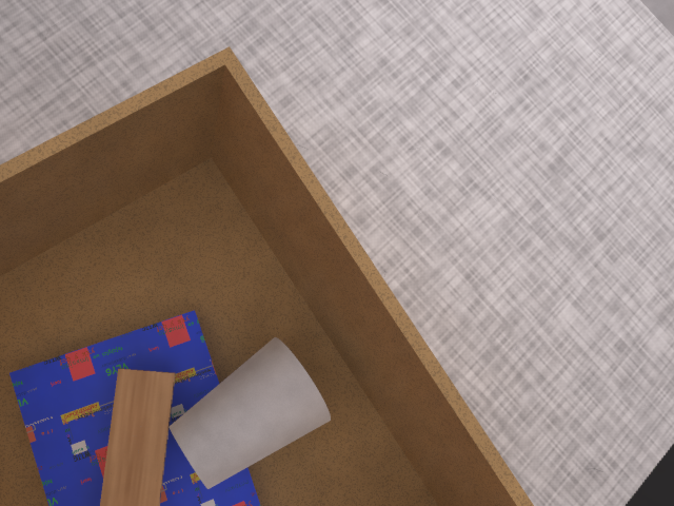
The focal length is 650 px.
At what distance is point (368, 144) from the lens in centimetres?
58.1

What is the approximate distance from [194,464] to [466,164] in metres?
0.351

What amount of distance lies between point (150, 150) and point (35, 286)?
0.152m

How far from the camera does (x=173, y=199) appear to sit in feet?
1.727

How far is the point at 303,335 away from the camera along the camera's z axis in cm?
53.1

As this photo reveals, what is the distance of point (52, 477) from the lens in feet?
1.494

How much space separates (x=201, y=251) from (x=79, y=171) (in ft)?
0.488

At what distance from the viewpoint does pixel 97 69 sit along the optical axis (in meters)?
0.535

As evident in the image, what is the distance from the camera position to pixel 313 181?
1.249 ft

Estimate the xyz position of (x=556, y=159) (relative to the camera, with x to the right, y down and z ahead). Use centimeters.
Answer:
(20.7, -8.8, 62.3)

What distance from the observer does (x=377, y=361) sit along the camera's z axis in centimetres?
45.1

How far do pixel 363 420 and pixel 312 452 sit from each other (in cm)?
5.0

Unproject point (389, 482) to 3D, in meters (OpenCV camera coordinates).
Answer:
(0.042, 0.184, 0.525)

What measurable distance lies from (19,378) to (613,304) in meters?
0.508

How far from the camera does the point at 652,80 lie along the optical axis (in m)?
0.667

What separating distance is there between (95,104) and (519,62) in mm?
395

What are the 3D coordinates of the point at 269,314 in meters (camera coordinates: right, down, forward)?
(-0.056, 0.050, 0.527)

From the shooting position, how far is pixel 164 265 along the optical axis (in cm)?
51.5
